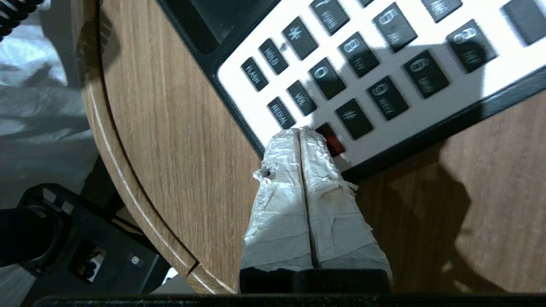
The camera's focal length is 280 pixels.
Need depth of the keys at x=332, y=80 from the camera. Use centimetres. 10.9 cm.
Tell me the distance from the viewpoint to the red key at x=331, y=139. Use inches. It's about 4.6 in away.
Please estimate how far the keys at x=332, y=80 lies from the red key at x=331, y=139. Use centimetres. About 2.4 cm.
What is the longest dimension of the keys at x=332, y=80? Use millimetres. I'd guess 14 mm.
